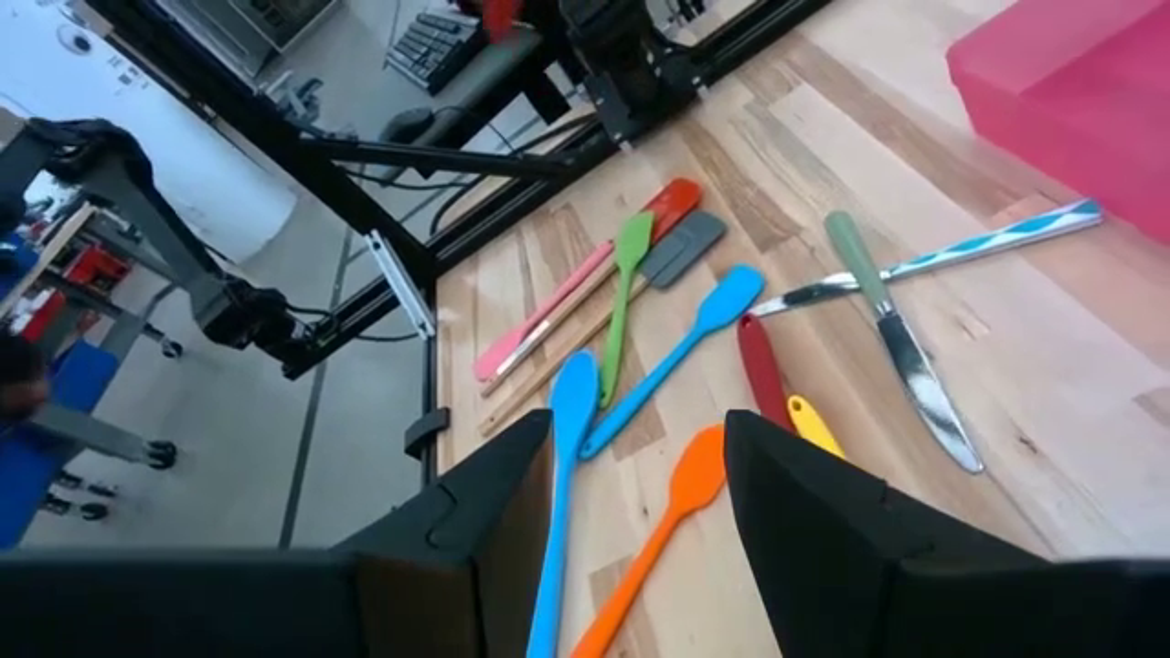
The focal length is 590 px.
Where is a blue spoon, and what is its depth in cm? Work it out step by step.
Location: (724, 304)
Edges: (581, 447), (756, 272)
Size in pixels = √((756 - 581)² + (447 - 272)²) = 247 px
True size ≈ 20.2 cm
Distance from the camera = focal length × true size / size in pixels = 590 × 20.2 / 247 = 48.3 cm
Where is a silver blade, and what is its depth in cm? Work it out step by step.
Location: (924, 386)
Edges: (885, 317), (968, 470)
Size in pixels = √((968 - 885)² + (470 - 317)²) = 174 px
True size ≈ 11.0 cm
Distance from the camera = focal length × true size / size in pixels = 590 × 11.0 / 174 = 37.3 cm
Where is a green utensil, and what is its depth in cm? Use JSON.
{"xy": [631, 245], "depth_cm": 58.4}
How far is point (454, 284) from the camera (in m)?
0.773
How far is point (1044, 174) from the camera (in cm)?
39.6
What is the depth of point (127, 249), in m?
3.549
